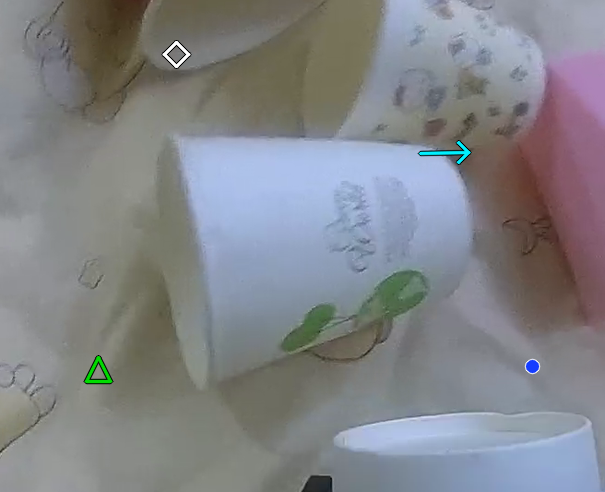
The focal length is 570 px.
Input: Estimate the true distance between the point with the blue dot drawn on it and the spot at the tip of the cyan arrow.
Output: 3.2 inches.
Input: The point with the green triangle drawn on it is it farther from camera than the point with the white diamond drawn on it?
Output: No.
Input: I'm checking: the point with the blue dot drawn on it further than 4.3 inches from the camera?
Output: Yes.
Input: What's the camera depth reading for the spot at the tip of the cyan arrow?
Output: 8.0 inches.
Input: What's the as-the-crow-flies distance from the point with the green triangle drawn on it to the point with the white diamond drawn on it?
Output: 4.6 inches.
